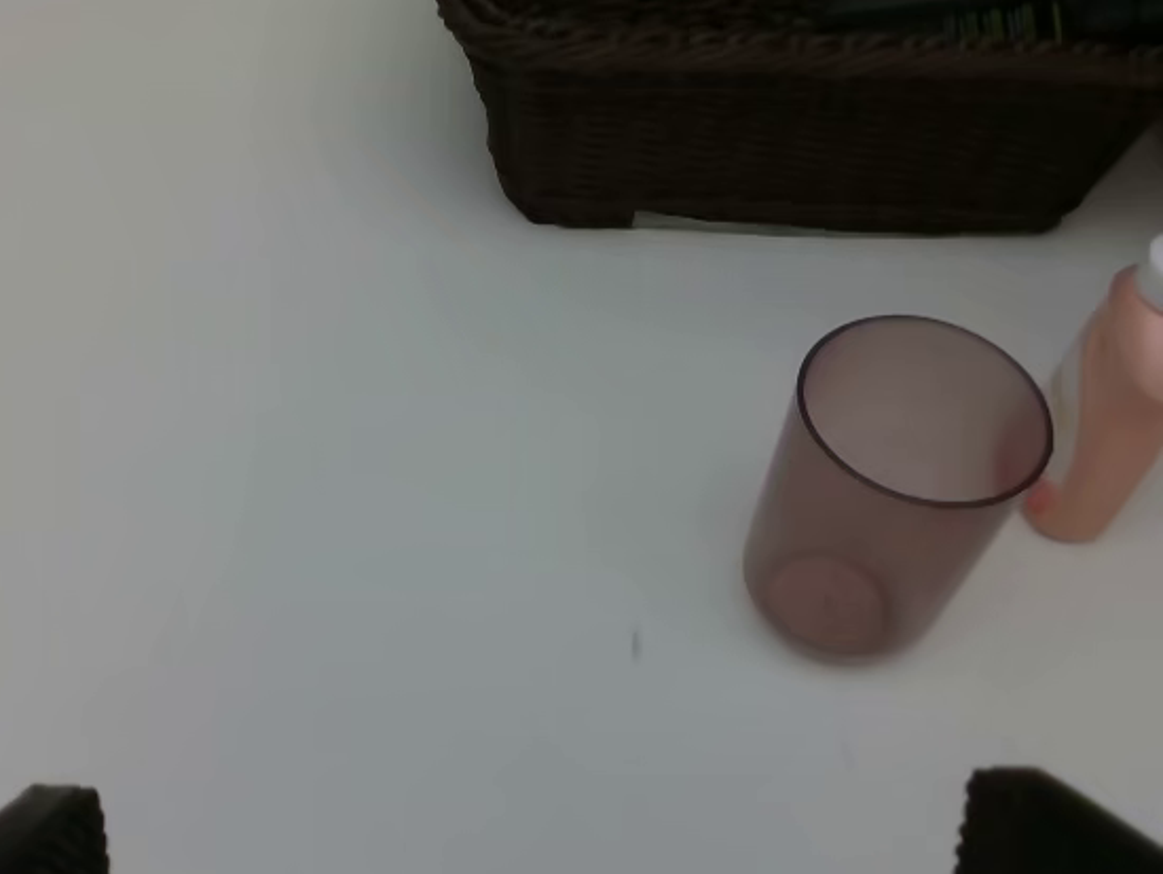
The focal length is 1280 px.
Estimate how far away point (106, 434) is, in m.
0.484
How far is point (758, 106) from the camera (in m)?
0.489
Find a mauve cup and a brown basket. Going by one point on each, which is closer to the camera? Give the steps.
Mauve cup: pixel (916, 432), depth: about 41.2 cm
Brown basket: pixel (700, 104), depth: about 48.8 cm
Depths: 41.2 < 48.8
Closer to the camera: mauve cup
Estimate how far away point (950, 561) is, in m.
0.378
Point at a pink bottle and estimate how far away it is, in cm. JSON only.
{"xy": [1109, 379], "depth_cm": 42.1}
